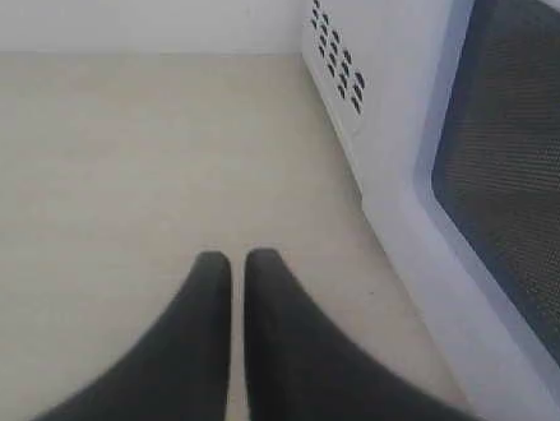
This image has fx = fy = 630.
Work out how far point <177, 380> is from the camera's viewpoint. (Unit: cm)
around 7 cm

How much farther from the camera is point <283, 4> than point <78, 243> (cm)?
around 23 cm

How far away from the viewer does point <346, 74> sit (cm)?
around 47 cm

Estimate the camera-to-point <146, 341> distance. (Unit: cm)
around 8 cm

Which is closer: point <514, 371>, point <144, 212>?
point <514, 371>

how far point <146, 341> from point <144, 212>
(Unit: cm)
around 36 cm

